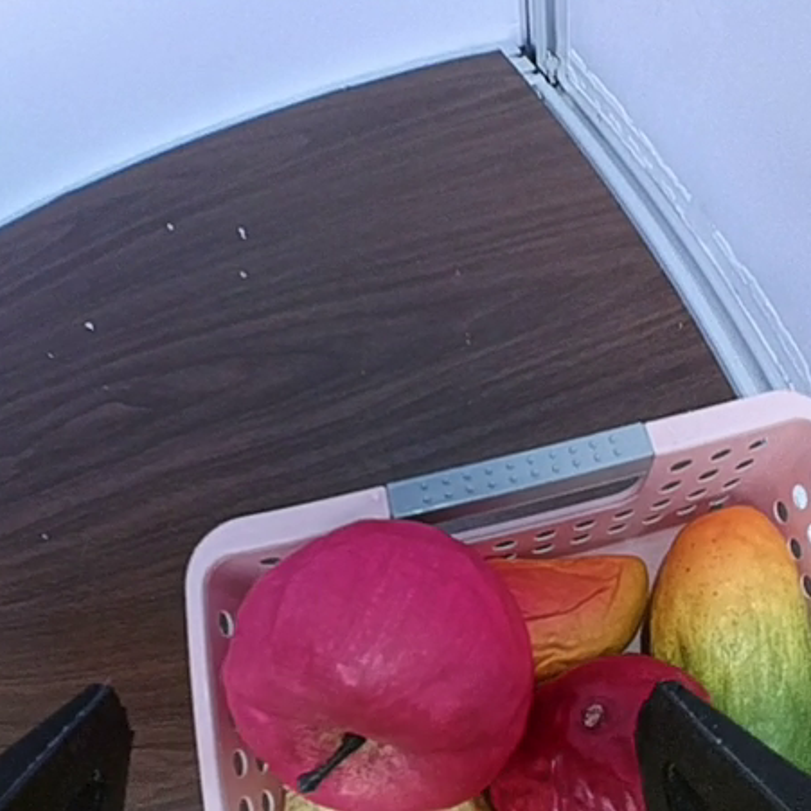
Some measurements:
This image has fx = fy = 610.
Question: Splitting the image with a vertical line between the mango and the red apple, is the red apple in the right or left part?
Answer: left

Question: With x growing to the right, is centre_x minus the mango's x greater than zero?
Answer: no

